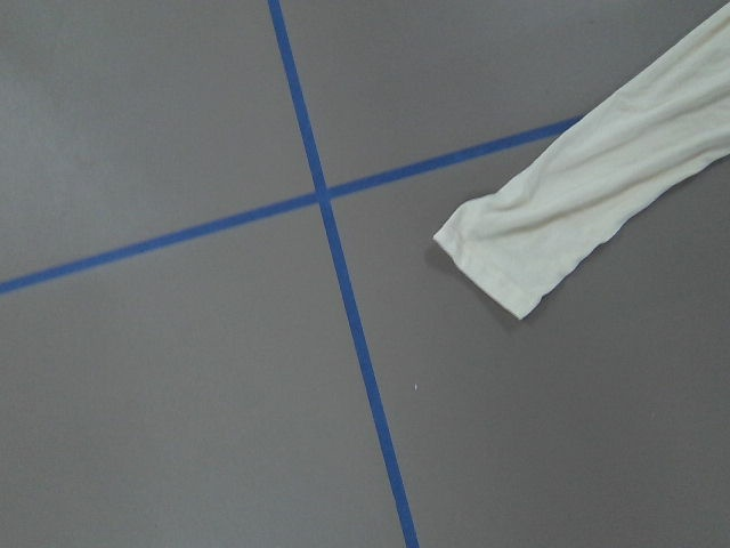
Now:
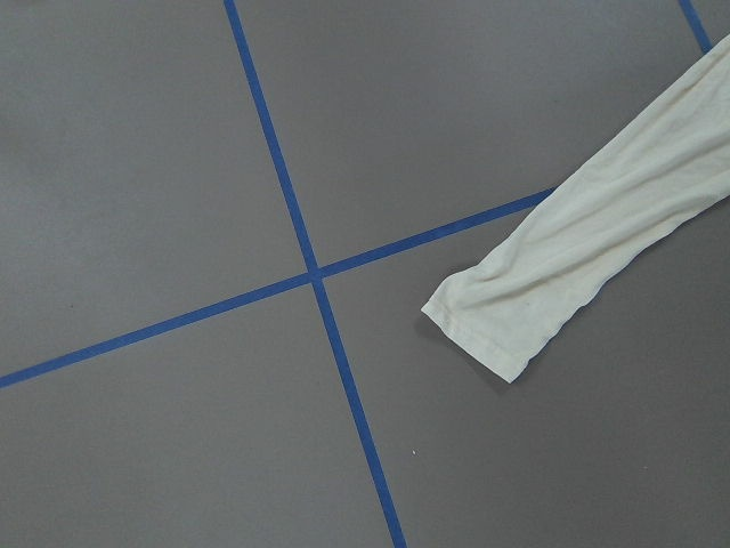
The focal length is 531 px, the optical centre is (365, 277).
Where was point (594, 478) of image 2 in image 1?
[601, 419]
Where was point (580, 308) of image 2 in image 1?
[599, 245]
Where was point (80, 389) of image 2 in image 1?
[71, 303]
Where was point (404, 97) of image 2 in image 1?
[428, 9]
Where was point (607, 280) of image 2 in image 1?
[630, 217]
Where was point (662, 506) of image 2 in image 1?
[667, 450]
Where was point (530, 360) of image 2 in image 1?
[544, 296]
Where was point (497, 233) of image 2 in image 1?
[519, 161]
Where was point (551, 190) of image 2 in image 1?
[579, 117]
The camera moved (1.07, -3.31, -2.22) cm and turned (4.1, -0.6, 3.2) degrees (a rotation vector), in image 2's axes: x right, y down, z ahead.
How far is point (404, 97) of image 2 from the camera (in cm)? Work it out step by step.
Match in image 1: (428, 9)
Lens distortion: small
Without the rotation = (428, 9) rotated by (-4.1, 0.6, -3.2) degrees = (418, 52)
Disparity in y = 52 - 97 = -45 px
Pixels from centre = 52 - 277 = -225 px
Depth = (focal length * move down - pixels from centre * move ahead) / disparity = (531 * (-3.31) - (-225) * (-2.22)) / (-45) = (-1757.61 - 499.5) / (-45) = -2257.11 / (-45) = 50.2 cm
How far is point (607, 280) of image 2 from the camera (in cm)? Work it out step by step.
Match in image 1: (630, 217)
Lens distortion: small
Without the rotation = (630, 217) rotated by (-4.1, 0.6, -3.2) degrees = (633, 240)
Disparity in y = 240 - 280 = -40 px
Pixels from centre = 240 - 277 = -37 px
Depth = (focal length * move down - pixels from centre * move ahead) / disparity = (531 * (-3.31) - (-37) * (-2.22)) / (-40) = (-1757.61 - 82.14) / (-40) = -1839.75 / (-40) = 46.0 cm
